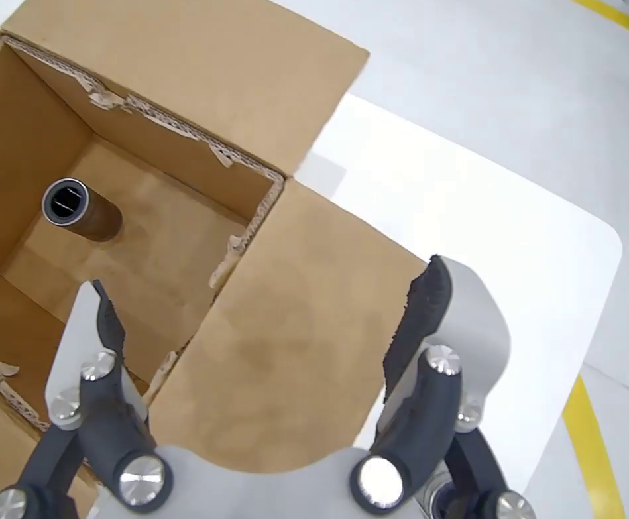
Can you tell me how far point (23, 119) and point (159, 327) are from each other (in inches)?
10.33

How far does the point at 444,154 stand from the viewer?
0.400 m

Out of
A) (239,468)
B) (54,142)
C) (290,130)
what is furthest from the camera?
(54,142)

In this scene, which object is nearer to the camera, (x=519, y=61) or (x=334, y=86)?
(x=334, y=86)

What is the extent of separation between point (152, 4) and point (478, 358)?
1.076ft

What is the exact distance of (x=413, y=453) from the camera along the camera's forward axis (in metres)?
0.067

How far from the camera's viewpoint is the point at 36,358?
236mm

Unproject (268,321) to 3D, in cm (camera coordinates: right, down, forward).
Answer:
(-3.1, 3.9, 20.0)

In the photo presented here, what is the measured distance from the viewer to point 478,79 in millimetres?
1131

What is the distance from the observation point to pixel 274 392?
194 mm

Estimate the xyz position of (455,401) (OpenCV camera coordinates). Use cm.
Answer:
(3.2, 3.3, 7.5)

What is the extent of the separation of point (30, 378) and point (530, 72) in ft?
5.112

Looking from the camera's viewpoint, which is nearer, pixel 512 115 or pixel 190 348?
pixel 190 348

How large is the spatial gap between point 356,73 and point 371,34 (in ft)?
3.708

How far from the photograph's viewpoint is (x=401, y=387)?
0.272 ft

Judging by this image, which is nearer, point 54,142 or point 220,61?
point 220,61

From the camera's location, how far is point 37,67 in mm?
250

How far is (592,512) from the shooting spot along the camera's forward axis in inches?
33.51

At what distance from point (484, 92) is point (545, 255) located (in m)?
0.985

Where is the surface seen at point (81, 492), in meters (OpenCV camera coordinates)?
(-0.144, 0.145, 0.169)

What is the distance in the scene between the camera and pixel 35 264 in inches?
13.32

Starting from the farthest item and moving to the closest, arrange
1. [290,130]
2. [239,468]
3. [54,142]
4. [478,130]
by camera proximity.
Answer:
1. [478,130]
2. [54,142]
3. [290,130]
4. [239,468]

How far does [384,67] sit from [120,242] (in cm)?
110.3
